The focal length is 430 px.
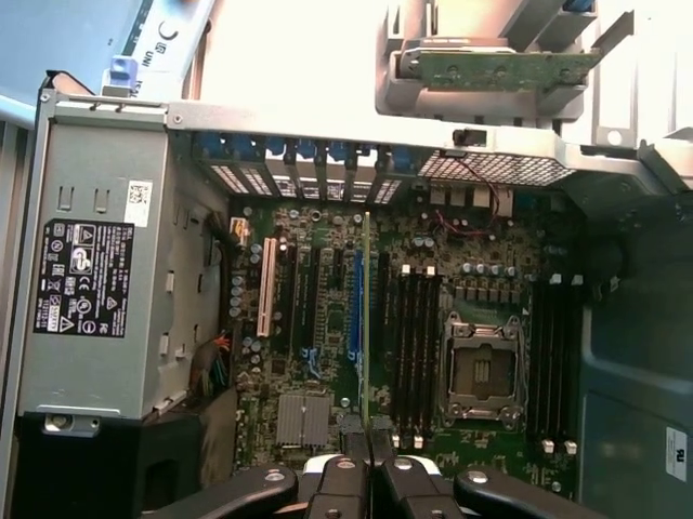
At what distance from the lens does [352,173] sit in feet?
0.967

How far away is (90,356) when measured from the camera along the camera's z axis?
0.233 m

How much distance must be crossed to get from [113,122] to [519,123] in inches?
14.21

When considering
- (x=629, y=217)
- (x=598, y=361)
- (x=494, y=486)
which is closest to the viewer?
(x=494, y=486)

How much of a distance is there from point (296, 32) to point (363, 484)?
1.427ft

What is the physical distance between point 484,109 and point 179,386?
368 millimetres

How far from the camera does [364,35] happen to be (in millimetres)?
421

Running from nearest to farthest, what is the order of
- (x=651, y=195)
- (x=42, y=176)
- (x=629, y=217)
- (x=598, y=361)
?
(x=42, y=176), (x=651, y=195), (x=629, y=217), (x=598, y=361)

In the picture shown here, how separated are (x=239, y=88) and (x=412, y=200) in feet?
0.657

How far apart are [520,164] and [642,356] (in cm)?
17.0

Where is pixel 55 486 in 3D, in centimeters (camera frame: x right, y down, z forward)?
(-15.6, 12.0, 22.7)

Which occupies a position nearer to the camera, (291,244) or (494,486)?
(494,486)

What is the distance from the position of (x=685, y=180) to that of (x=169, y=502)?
0.359 meters

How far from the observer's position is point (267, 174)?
31.3cm

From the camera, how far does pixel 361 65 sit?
0.418 m

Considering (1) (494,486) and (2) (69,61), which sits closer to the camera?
(1) (494,486)

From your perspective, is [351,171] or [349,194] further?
[349,194]

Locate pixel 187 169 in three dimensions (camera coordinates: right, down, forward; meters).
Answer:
(-0.103, -0.062, 0.277)

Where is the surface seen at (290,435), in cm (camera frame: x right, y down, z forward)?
(-4.7, 14.8, 36.8)

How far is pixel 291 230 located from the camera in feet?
1.276

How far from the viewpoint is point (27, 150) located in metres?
0.400

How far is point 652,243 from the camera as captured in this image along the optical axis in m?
0.310

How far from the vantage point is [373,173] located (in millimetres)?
296
